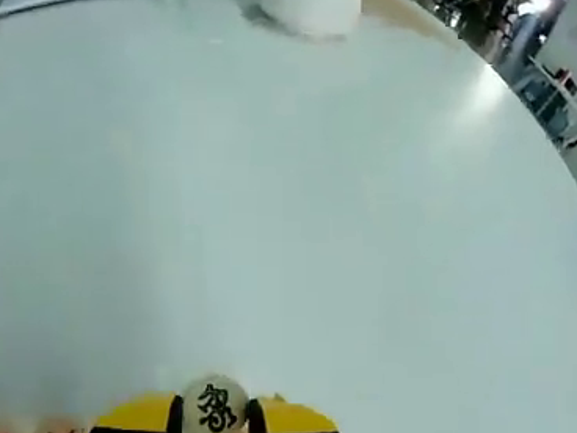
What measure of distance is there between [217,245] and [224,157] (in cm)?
6.5

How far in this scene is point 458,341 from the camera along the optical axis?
0.192 meters

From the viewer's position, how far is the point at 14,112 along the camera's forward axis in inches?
7.11

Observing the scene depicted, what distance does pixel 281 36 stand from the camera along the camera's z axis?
1.113 ft

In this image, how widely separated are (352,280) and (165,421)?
5.34 inches

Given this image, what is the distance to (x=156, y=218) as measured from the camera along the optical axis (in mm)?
171

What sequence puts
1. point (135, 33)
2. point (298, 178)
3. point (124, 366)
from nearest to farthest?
point (124, 366)
point (298, 178)
point (135, 33)

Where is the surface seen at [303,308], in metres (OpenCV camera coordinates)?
(0.009, 0.048, 0.170)

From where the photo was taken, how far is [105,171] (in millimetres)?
177

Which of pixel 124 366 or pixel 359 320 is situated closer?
pixel 124 366

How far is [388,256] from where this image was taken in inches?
8.19

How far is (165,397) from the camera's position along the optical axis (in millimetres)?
90

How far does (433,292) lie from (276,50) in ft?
0.876

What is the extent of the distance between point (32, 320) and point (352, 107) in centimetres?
29.2

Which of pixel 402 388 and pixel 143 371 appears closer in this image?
pixel 143 371

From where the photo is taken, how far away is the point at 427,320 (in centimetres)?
19.2

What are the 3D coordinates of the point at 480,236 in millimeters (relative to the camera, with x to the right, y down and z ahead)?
(172, 13, 257)

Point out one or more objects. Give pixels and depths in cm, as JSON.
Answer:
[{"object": "black character", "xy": [214, 407], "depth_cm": 11.6}]
